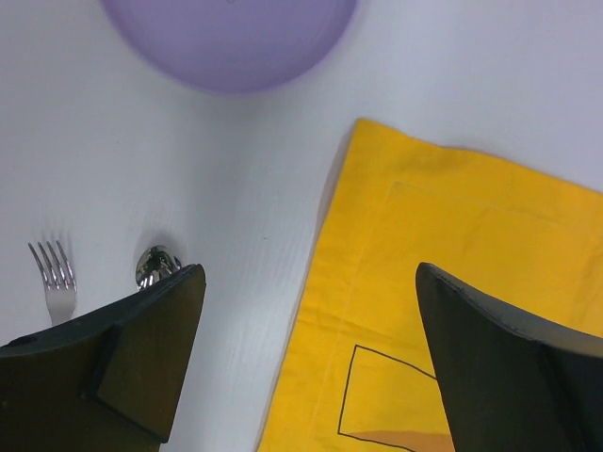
### Identify the one nearer the gripper fingertips: the purple plate at (220, 46) or the cloth at (515, 231). Use a full sentence.
Between the purple plate at (220, 46) and the cloth at (515, 231), my fingertips are closest to the purple plate.

